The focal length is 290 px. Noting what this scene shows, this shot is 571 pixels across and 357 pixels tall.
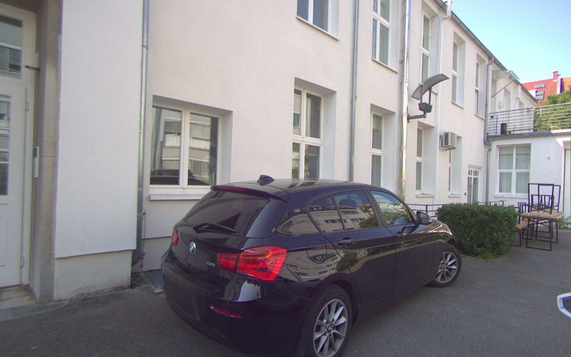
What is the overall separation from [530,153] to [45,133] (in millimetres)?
16964

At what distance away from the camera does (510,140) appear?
13.8 metres

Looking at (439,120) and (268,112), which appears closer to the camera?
(268,112)

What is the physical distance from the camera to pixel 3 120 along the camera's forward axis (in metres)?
3.41

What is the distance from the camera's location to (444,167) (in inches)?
452

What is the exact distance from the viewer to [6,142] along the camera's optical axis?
11.3 feet

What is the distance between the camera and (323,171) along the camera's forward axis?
720 cm

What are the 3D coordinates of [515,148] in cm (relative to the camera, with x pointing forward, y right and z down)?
(1415, 1101, -148)

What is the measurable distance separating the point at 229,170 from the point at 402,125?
590 cm

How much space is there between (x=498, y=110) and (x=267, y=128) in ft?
61.3

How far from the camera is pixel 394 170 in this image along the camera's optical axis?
8.95 meters

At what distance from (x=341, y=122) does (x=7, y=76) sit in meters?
5.91

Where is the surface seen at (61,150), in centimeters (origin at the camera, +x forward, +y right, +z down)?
(312, -242, -31)

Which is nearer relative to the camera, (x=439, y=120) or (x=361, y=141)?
(x=361, y=141)

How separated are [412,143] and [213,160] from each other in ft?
23.0

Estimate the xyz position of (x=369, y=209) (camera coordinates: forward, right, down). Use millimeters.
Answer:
(3065, 855, 292)

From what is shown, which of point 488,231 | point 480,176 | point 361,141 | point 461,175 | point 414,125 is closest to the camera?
point 488,231

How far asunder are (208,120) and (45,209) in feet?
11.1

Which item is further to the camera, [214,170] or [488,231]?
[488,231]

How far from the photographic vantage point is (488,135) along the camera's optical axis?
14405 mm

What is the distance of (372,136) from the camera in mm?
9302

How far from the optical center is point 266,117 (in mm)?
5666

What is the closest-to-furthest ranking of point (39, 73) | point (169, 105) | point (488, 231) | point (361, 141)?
point (39, 73), point (169, 105), point (488, 231), point (361, 141)
